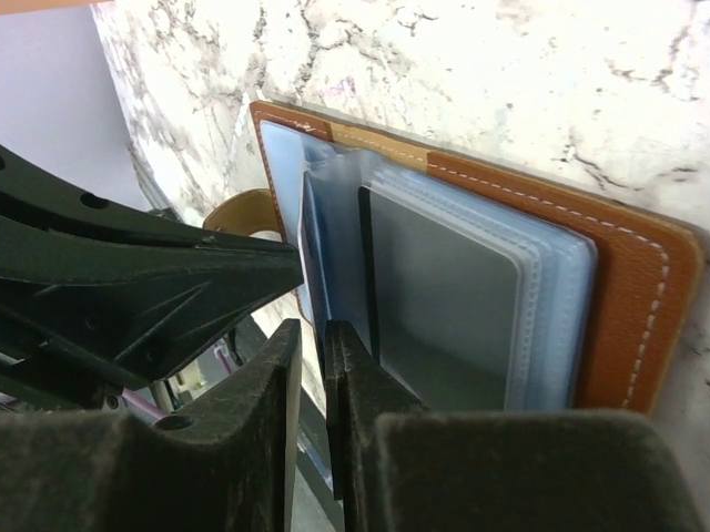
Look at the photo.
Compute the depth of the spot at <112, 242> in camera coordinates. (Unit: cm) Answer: 16.8 cm
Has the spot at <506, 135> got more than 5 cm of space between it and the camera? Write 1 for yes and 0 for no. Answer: 1
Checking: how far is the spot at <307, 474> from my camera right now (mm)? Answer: 363 mm
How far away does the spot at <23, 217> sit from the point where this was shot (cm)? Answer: 15.4 cm
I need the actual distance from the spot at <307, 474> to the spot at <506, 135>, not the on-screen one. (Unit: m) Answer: 0.332 m
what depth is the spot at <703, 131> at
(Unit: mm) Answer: 65 mm
